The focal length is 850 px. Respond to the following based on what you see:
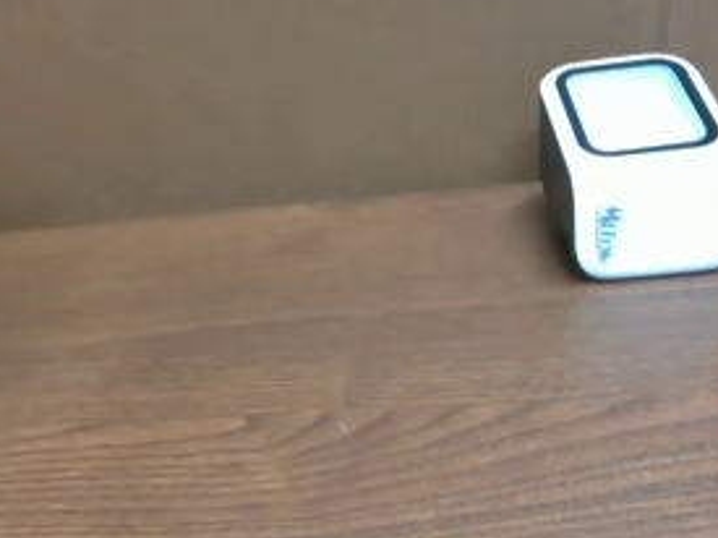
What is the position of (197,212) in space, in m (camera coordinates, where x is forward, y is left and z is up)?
(0.633, 0.123, 0.042)

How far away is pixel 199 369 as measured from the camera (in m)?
0.446

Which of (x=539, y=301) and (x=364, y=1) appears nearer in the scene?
(x=539, y=301)

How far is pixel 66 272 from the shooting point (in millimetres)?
566

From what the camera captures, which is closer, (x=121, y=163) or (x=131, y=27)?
(x=131, y=27)

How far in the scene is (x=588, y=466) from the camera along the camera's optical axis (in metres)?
0.360

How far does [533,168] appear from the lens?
2.087 ft

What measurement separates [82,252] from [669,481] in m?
0.412

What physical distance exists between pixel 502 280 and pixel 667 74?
0.154 metres

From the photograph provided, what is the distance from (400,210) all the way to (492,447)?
0.258m

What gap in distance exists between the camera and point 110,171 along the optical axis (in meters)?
0.649

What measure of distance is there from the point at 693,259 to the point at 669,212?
1.27 inches

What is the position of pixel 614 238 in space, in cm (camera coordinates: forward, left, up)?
(47.8, -13.4, 1.5)

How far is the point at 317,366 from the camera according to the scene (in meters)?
0.440

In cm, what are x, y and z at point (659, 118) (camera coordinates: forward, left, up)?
(50.0, -16.2, 8.1)

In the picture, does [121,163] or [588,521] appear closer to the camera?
[588,521]

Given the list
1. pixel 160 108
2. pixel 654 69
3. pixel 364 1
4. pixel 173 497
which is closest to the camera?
pixel 173 497

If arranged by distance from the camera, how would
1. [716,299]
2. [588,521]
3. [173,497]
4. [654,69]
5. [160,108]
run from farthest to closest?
[160,108] → [654,69] → [716,299] → [173,497] → [588,521]

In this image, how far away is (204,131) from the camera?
2.073 ft

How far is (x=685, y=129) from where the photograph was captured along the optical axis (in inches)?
19.36

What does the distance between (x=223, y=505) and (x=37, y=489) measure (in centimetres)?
9.0

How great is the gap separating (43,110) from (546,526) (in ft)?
1.587

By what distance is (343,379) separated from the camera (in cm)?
42.6
